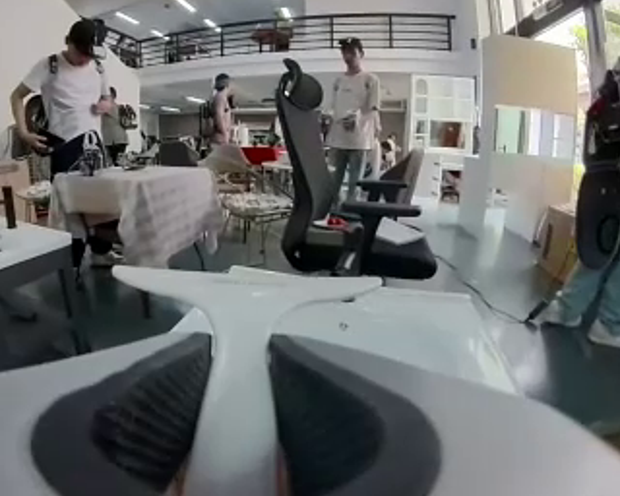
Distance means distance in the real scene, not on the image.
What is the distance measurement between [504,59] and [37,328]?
3780 millimetres

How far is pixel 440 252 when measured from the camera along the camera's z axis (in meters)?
2.568

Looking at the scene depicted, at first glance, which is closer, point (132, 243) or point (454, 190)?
point (132, 243)

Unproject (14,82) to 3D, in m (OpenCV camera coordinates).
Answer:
(-3.352, -1.813, 1.928)

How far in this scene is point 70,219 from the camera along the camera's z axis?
1.191m

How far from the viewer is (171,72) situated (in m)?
5.645

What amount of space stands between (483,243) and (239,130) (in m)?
3.051

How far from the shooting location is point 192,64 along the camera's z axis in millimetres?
5538

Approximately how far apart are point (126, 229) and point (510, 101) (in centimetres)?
316.9

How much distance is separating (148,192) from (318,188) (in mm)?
695

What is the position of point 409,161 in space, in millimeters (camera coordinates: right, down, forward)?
(535, -435, 1501)

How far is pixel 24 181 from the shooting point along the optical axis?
1.948 meters

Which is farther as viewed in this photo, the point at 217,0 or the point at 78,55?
the point at 217,0

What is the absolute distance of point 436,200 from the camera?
4.185 meters

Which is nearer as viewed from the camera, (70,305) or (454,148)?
(70,305)

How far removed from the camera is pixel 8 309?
0.839m

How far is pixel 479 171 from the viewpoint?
9.223ft

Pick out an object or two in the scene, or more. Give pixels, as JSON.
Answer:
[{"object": "handle", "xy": [212, 471]}, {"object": "wide blade", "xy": [268, 295]}]
